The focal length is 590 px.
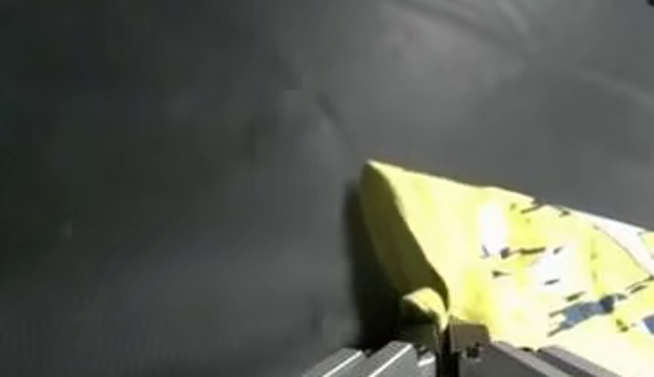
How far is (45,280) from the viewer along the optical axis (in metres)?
0.213

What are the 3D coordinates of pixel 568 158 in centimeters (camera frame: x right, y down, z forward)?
(15.4, -1.9, 35.6)

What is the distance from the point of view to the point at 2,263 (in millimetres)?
213

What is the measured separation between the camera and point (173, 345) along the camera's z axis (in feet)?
0.689

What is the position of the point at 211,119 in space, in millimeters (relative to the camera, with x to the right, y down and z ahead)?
(-52, -32, 285)

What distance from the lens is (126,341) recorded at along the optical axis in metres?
0.207

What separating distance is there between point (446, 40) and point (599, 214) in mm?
157

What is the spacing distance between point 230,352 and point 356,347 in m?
0.047

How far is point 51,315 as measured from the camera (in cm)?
20.6

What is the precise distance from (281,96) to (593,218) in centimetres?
18.2

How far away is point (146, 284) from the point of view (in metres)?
0.223

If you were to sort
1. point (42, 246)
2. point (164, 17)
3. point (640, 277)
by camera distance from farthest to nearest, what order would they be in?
1. point (164, 17)
2. point (640, 277)
3. point (42, 246)

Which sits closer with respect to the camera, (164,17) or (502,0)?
(164,17)

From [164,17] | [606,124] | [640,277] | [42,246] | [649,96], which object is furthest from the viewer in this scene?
[649,96]

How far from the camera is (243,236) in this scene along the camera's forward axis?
24.9cm

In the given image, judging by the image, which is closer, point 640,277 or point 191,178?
point 191,178

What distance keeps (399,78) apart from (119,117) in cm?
16.1

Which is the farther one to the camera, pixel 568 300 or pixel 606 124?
pixel 606 124

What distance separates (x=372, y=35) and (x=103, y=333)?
24.4cm

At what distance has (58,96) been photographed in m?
0.267

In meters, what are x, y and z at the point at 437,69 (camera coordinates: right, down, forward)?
(0.072, -0.077, 0.374)

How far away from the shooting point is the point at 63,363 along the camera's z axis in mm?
197

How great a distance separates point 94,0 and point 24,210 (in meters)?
0.133
